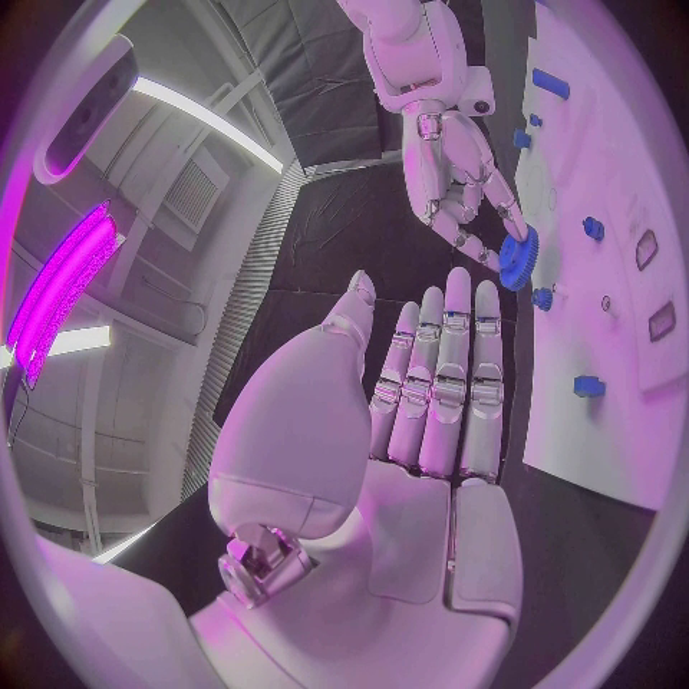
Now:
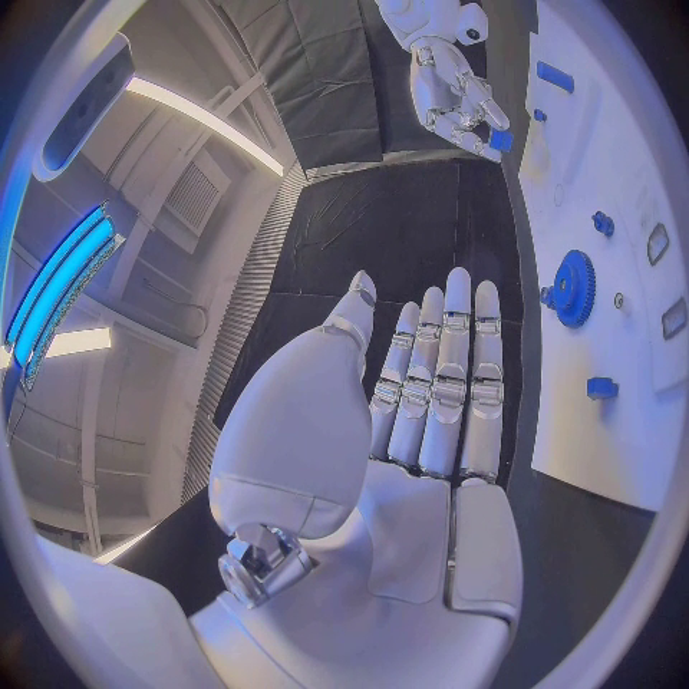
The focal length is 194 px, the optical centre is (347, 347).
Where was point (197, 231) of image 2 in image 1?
[196, 229]
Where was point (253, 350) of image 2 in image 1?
[252, 348]
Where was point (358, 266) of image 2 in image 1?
[357, 265]
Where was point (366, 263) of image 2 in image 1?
[365, 262]
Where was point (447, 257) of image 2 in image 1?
[444, 256]
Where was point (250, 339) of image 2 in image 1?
[249, 336]
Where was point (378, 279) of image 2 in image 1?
[377, 278]
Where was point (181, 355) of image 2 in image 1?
[180, 352]
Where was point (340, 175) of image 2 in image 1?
[339, 173]
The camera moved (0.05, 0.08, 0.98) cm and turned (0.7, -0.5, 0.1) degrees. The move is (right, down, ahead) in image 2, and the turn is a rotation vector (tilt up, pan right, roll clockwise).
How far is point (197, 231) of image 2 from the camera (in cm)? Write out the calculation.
In image 1: (196, 229)
Lens distortion: too large to triangulate
Estimated depth ~ 154.3 cm
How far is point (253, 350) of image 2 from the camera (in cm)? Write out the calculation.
In image 1: (252, 348)
Lens distortion: too large to triangulate
Estimated depth ~ 103.7 cm
